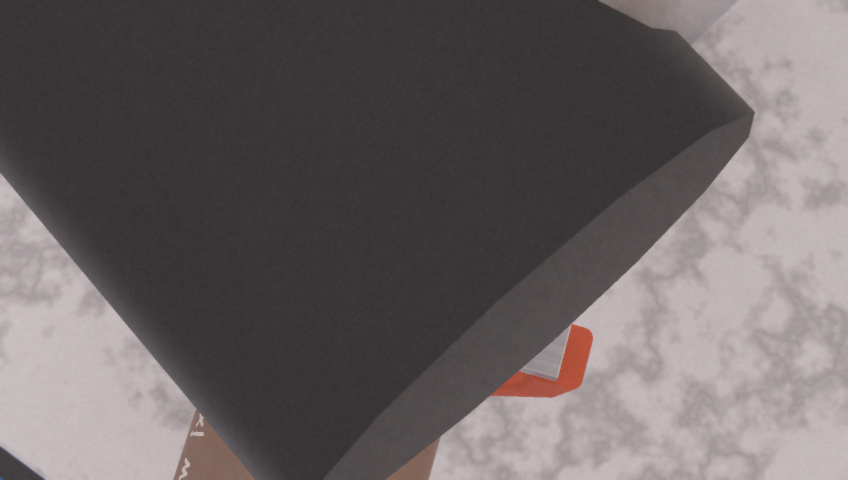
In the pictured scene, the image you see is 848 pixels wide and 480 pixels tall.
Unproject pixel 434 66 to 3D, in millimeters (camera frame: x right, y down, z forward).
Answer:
(1, -23, 204)

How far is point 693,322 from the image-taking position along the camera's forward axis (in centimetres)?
65.7

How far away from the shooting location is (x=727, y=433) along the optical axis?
2.115ft

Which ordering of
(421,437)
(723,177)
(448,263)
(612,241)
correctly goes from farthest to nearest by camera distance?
(723,177)
(421,437)
(612,241)
(448,263)

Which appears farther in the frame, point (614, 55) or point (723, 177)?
point (723, 177)

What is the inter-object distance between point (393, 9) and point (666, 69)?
4.1 centimetres

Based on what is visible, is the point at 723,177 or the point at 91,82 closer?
the point at 91,82

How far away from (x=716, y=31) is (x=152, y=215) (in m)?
0.513

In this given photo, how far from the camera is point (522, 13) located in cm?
21.1

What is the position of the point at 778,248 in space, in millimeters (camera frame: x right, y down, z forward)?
(154, 4, 665)

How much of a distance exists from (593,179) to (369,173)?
0.096 feet

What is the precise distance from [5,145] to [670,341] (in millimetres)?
457

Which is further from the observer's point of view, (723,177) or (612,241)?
(723,177)

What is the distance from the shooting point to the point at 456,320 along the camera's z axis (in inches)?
7.77

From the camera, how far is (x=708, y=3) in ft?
0.768

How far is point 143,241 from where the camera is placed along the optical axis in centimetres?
21.8

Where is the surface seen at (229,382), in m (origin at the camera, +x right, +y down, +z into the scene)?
(-0.028, 0.020, 0.218)

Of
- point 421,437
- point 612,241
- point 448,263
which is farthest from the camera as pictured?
point 421,437

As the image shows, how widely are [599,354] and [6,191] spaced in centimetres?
26.9

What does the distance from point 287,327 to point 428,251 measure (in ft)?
0.076

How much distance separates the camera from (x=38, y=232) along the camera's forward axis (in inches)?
26.28

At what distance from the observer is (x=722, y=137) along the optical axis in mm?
227

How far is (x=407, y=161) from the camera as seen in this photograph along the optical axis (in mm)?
200
